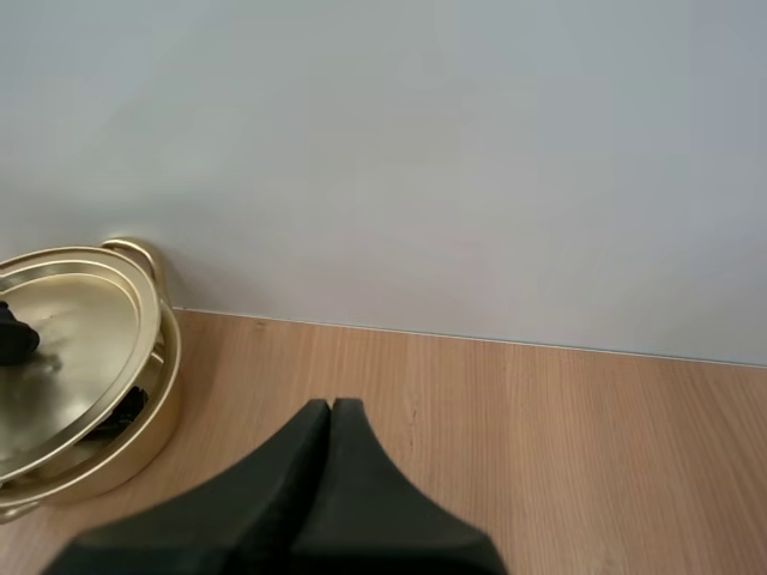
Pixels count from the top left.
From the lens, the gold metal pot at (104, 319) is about 325 mm away.
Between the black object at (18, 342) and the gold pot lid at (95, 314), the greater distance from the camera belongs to the gold pot lid.
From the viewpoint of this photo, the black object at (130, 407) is 291 mm away.
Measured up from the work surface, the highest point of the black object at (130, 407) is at 72 mm.
